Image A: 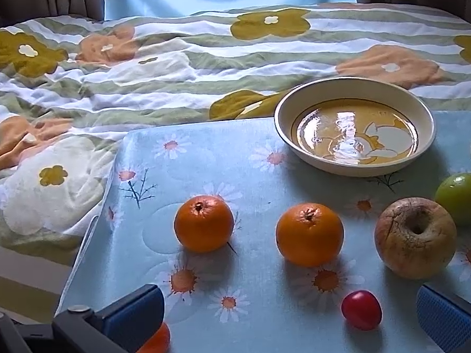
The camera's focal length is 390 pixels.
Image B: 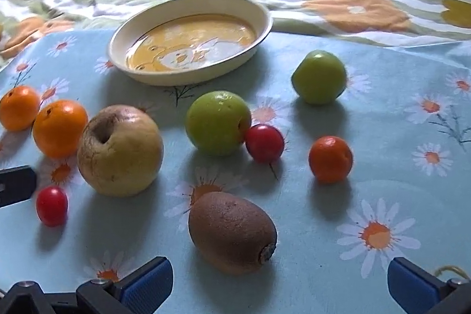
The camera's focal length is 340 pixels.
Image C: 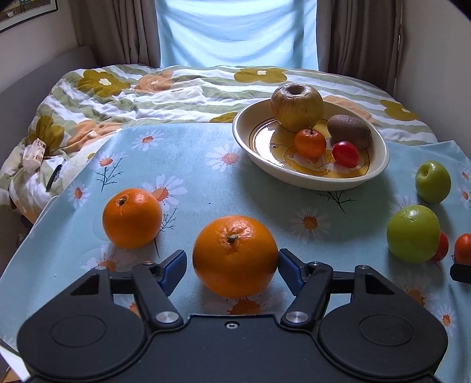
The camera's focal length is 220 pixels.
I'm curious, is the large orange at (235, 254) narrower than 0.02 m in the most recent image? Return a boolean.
False

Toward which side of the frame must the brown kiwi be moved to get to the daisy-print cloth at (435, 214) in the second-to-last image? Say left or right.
right

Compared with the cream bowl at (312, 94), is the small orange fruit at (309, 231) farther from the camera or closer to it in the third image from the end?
closer

